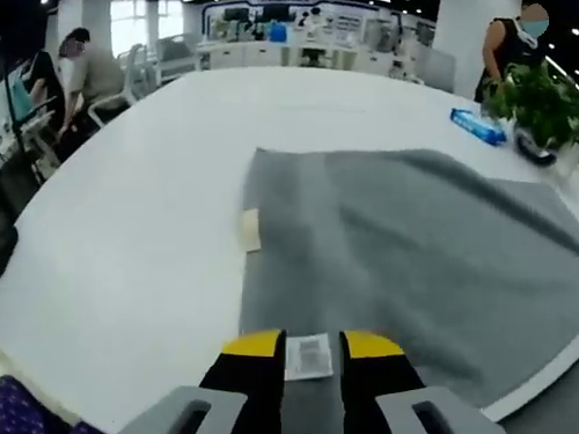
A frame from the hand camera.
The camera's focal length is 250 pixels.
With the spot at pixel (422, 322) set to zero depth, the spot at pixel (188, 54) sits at 176.9 cm.
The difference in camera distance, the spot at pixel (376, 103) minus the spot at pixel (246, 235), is 34.7 cm.
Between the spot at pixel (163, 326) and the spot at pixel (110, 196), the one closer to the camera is the spot at pixel (163, 326).
